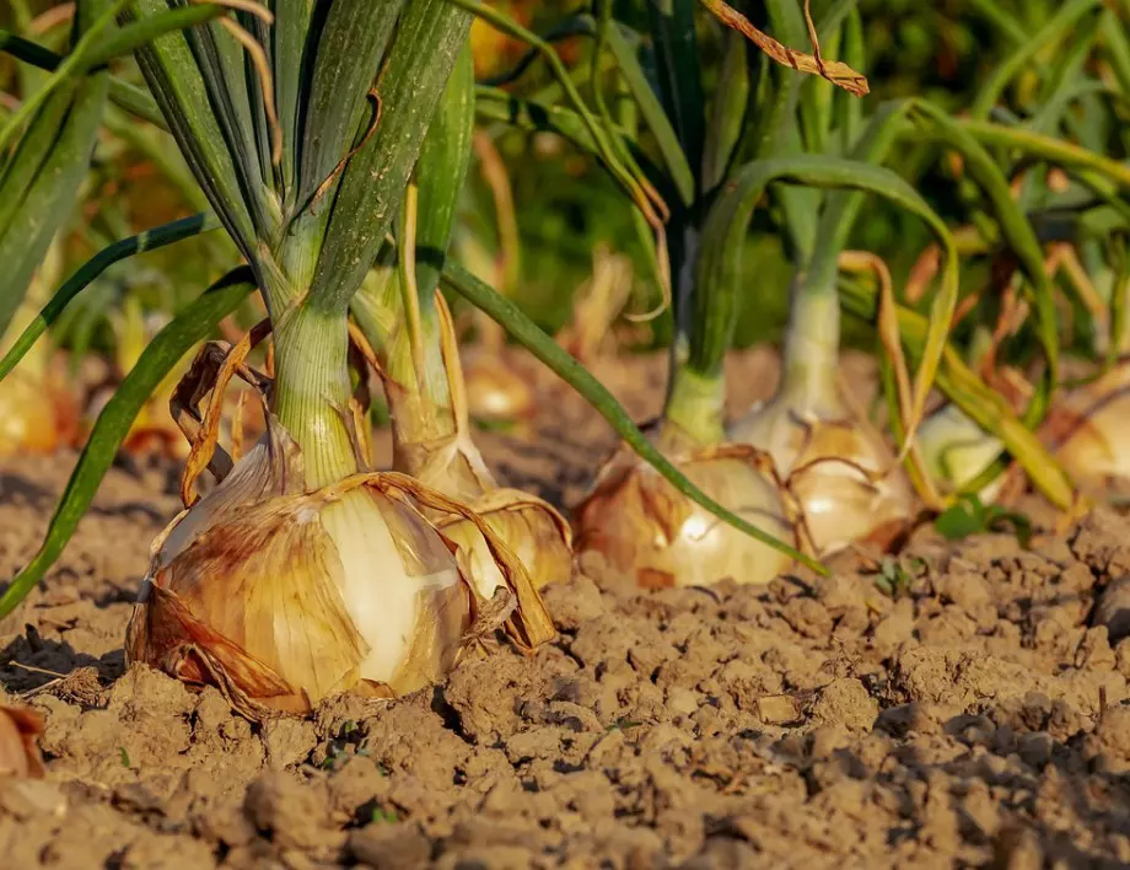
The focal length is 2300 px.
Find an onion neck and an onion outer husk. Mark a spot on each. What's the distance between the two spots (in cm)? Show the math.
Onion neck: pixel (316, 391), depth ≈ 59.0 cm
Onion outer husk: pixel (318, 587), depth ≈ 56.7 cm
Gap across the image ≈ 4.9 cm
Depth gap = 59.0 − 56.7 = 2.3 cm
Total distance = √(gap across the image² + depth gap²) = √(4.9² + 2.3²) = 5.4 cm
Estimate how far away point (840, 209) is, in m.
0.734
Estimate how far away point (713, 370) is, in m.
0.727
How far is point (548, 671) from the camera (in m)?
0.613
